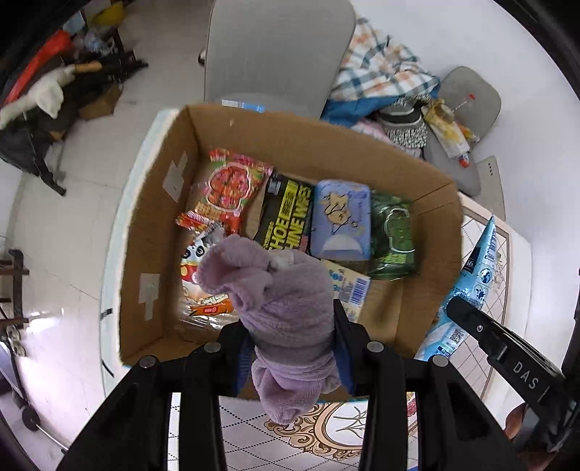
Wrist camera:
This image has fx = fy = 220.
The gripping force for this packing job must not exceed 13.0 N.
### Let me know the depth of point (324, 137). Answer in meters. Round it. Just the number.
0.21

### Which is at a greater distance from the camera, point (347, 339) or point (388, 278)?
point (388, 278)

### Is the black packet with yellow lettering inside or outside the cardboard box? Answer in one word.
Inside

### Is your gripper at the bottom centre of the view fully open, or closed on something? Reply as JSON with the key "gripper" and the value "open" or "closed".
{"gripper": "closed"}

### How far away from the viewer does the bunched purple fleece cloth at (276, 290) sit? Answer in meters. Round it. Just the number.
0.09

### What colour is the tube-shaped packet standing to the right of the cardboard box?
The tube-shaped packet is blue.

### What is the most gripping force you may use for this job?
13.0 N

### Tell me the distance from the camera to the cardboard box at (145, 232). Answer in meters. Round it. Just the number.
0.17

